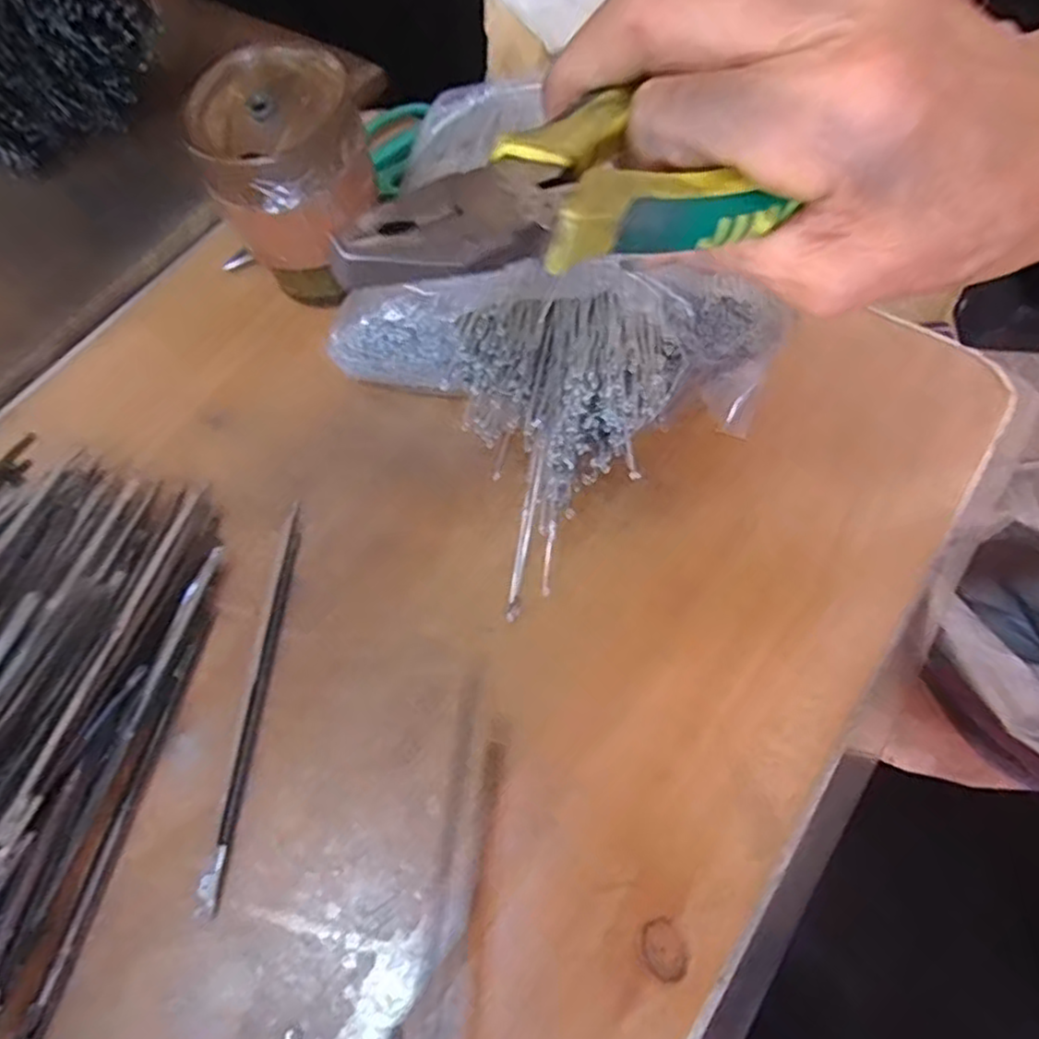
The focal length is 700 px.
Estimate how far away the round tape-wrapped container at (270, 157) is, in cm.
38.4
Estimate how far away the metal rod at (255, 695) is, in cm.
32.5
